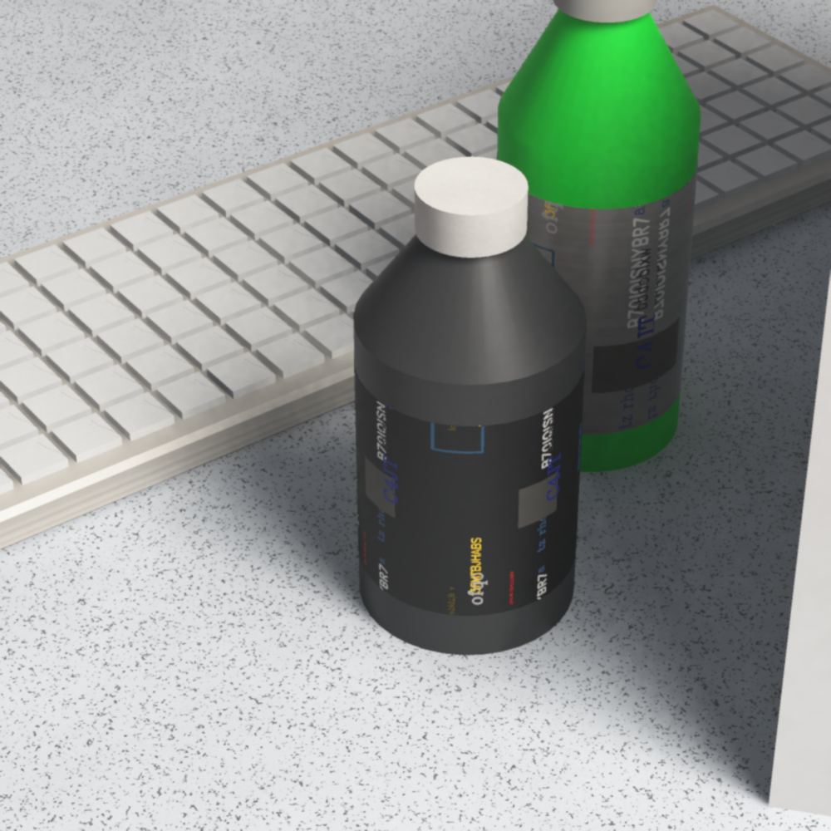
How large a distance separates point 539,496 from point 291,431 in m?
0.137

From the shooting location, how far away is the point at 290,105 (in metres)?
0.956

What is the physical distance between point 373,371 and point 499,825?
0.412ft

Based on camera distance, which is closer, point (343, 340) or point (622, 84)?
point (622, 84)

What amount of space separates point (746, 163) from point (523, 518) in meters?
0.264

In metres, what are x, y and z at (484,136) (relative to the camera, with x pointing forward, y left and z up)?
(0.901, -0.026, 0.104)

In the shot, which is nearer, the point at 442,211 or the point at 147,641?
the point at 442,211

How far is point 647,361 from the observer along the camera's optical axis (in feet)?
2.440

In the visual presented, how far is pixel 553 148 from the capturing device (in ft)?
2.295

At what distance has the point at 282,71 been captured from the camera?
978mm

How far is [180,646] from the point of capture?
69.7cm

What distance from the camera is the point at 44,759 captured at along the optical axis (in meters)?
0.660

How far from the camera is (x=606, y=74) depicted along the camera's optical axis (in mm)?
693

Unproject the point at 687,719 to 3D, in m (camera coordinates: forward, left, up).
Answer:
(0.672, -0.076, -0.084)

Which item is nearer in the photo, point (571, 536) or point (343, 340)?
point (571, 536)

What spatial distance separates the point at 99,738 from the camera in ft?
2.188

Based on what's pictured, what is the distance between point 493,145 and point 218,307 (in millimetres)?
143
